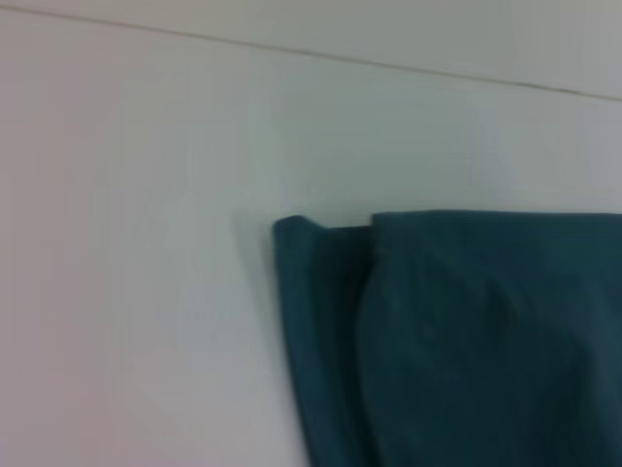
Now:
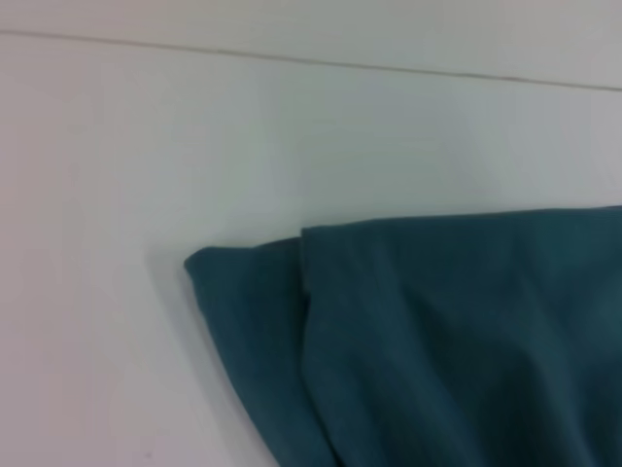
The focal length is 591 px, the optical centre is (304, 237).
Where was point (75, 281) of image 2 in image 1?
[166, 238]
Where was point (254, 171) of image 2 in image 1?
[330, 153]
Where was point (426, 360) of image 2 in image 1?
[490, 343]
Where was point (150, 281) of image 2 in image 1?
[233, 245]
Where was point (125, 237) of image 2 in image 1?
[212, 203]
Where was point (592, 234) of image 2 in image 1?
out of view
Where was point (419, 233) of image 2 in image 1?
[485, 224]
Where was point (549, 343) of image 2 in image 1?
[609, 340]
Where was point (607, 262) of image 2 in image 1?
out of view
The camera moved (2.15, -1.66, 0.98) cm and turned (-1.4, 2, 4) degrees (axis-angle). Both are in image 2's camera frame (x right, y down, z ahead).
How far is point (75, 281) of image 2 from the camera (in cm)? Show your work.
In image 1: (166, 238)
Lens distortion: small
Corrected for the turn = (166, 238) rotated by (1.4, -2, -4) degrees = (144, 234)
Parallax in x = 144 - 75 = 69 px
Pixels from centre = 144 - 304 = -160 px
Depth = (focal length × move right - pixels from centre × move ahead) / parallax = (591 × 2.15 - (-160) × 0.98) / 69 = (1270.65 - (-156.8)) / 69 = 1427.45 / 69 = 20.7 cm
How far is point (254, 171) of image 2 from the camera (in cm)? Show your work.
In image 1: (330, 153)
Lens distortion: small
Corrected for the turn = (330, 153) rotated by (1.4, -2, -4) degrees = (303, 137)
Parallax in x = 303 - 254 = 49 px
Pixels from centre = 303 - 304 = -1 px
Depth = (focal length × move right - pixels from centre × move ahead) / parallax = (591 × 2.15 - (-1) × 0.98) / 49 = (1270.65 - (-0.98)) / 49 = 1271.63 / 49 = 26.0 cm
